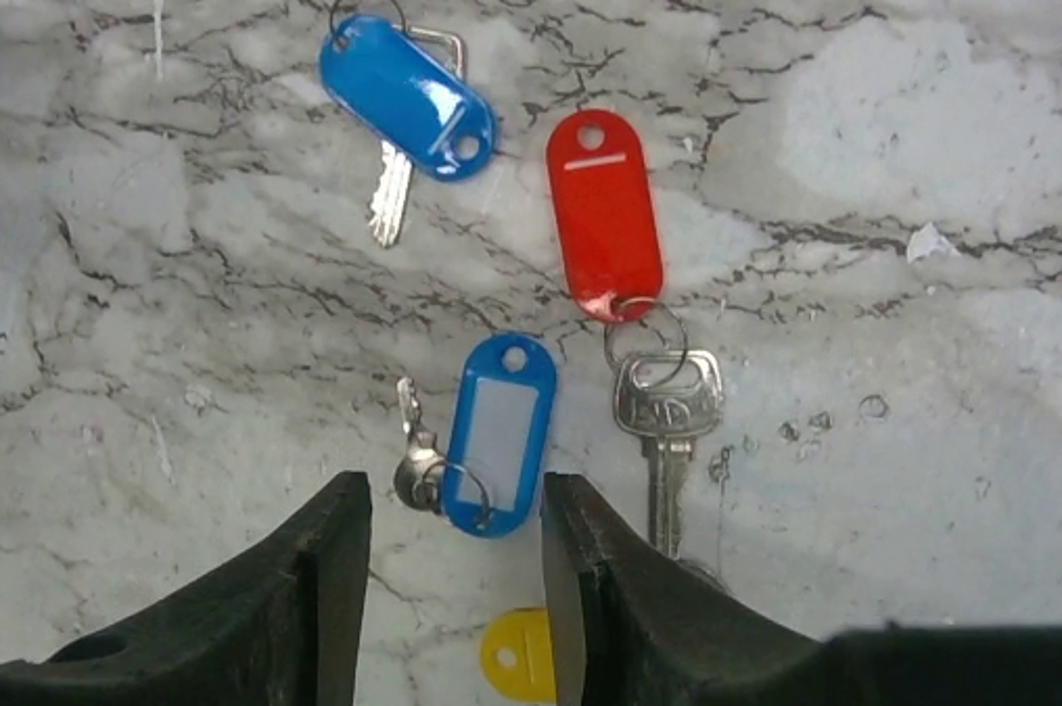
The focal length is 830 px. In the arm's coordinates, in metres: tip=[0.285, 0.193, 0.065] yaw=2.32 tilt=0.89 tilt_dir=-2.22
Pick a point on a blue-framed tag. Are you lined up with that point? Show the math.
Blue-framed tag: at (500, 431)
Where the gripper would land if it went straight down: (501, 461)
Error right in the image ≈ 0.000 m
Error up in the image ≈ 0.007 m
Image right, in the arm's axes = (cos(yaw), sin(yaw)) = (cos(2.32), sin(2.32)) = (-0.681, 0.732)
Image up, in the arm's axes = (-sin(yaw), cos(yaw)) = (-0.732, -0.681)
Move = error right × image right + error up × image up = 0.000 × (-0.681, 0.732) + 0.007 × (-0.732, -0.681) = (-0.005, -0.005) m
New position = tip + move = (0.285, 0.193) + (-0.005, -0.005) = (0.280, 0.188) m
Length of the move = √((-0.005)² + (-0.005)²) = 0.007 m
Lined up (within 0.02 m)? 0.007 < 0.02, so yes
